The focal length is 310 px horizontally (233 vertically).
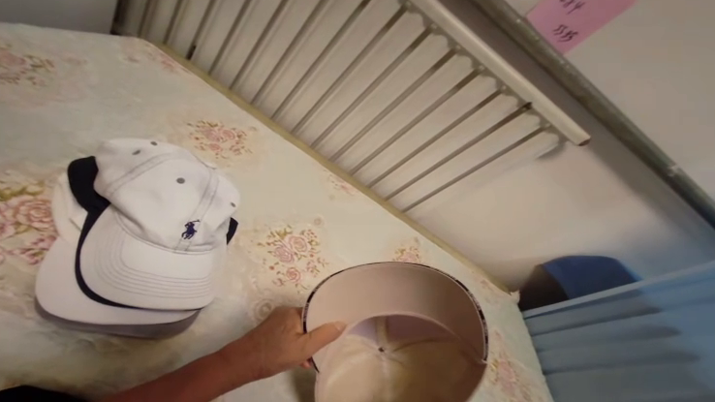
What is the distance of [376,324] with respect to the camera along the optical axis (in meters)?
0.388

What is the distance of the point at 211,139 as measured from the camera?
66.1 centimetres

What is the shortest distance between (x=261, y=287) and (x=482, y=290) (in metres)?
0.802

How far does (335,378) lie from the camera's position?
1.182ft

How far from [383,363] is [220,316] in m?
0.236

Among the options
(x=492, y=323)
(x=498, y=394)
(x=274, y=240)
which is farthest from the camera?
(x=492, y=323)

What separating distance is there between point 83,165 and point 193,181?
13.6 centimetres

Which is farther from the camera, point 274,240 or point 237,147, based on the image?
point 237,147

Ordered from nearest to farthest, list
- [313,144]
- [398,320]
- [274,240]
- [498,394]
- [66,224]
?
[66,224]
[398,320]
[274,240]
[498,394]
[313,144]

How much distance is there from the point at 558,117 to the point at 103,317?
39.78 inches

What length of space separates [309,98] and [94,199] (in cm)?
76.6

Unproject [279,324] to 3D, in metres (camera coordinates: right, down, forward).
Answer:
(-0.070, 0.147, 0.254)

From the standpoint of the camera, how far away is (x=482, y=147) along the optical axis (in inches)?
37.09

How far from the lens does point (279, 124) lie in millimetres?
992

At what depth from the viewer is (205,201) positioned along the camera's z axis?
307 millimetres

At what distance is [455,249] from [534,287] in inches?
13.77

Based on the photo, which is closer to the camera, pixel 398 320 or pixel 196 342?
pixel 196 342

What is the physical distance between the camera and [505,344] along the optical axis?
0.807 metres

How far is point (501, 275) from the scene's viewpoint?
1229mm

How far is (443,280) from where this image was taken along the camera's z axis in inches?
10.54

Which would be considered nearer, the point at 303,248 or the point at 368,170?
the point at 303,248

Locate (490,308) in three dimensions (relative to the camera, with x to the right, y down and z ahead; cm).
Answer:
(38.2, 41.5, 91.5)

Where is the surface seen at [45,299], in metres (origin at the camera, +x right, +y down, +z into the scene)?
(-0.284, 0.116, 0.230)
